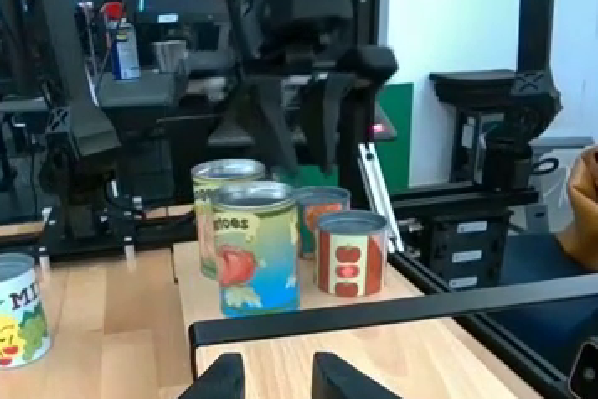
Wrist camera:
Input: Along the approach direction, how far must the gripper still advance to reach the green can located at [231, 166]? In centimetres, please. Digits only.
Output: 41.9
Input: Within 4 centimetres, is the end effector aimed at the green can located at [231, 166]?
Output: Yes
